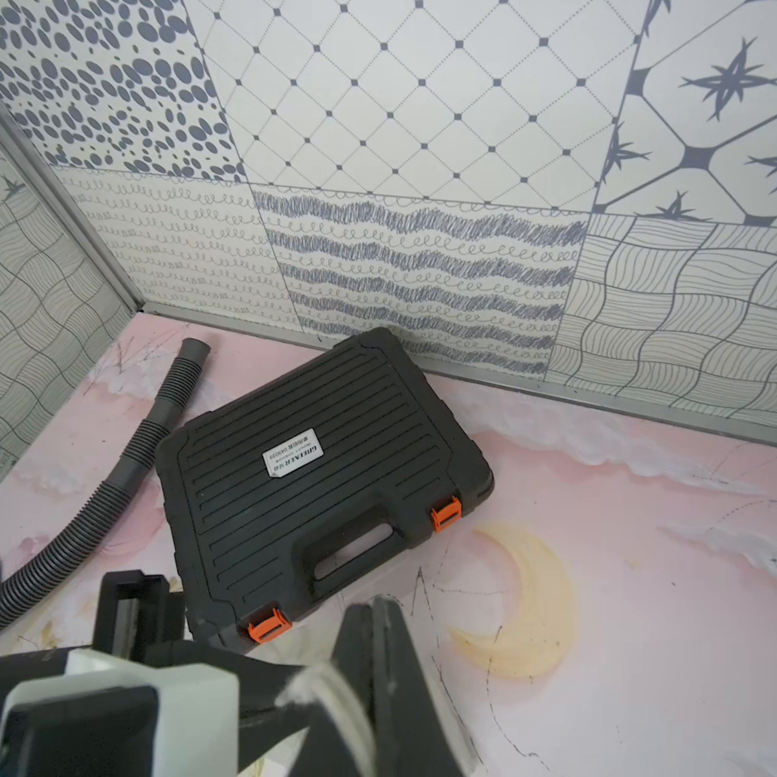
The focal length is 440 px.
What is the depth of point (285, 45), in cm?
42.2
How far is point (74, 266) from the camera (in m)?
0.79
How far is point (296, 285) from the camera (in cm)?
69.2
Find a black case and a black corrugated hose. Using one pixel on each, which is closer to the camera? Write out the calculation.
Black case: at (254, 527), depth ~ 49.9 cm
Black corrugated hose: at (78, 540), depth ~ 56.8 cm
Depths: 49.9 < 56.8
Answer: black case
